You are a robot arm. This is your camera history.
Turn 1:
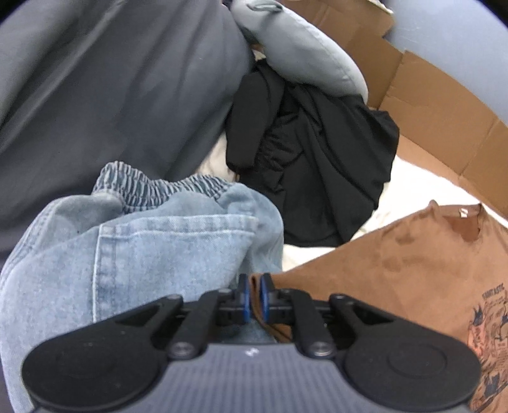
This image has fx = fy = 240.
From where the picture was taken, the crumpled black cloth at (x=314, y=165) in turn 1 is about 28 cm away.
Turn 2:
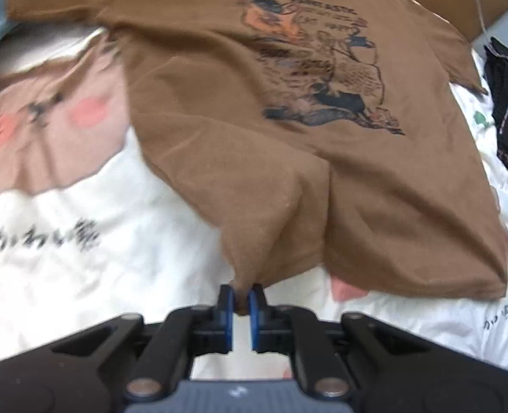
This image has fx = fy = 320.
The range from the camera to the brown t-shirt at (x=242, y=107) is 30 cm.
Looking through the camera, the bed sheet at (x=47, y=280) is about 21 cm away.
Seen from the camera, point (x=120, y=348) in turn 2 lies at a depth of 7 cm.
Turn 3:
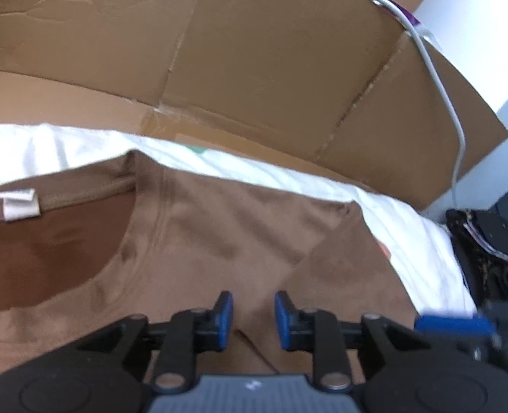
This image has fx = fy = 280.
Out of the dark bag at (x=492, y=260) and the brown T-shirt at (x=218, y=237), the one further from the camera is the dark bag.
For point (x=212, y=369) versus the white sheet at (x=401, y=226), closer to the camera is point (x=212, y=369).
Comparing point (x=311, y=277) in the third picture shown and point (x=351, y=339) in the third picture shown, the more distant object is point (x=311, y=277) in the third picture shown.
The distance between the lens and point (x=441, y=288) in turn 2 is 31 cm.
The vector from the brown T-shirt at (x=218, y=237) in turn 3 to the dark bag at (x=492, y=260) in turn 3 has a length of 35 cm.
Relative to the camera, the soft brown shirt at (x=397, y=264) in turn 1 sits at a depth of 26 cm.
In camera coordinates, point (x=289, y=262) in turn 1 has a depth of 26 cm.
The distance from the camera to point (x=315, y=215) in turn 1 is 28 cm.
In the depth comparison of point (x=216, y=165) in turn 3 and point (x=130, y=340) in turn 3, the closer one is point (x=130, y=340) in turn 3.
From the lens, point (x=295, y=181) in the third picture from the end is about 28 cm away.
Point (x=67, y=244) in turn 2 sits 22 cm from the camera.
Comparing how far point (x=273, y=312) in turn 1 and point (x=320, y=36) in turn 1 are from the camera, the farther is point (x=320, y=36) in turn 1.
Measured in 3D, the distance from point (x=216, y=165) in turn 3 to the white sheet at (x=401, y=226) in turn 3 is 22 cm.
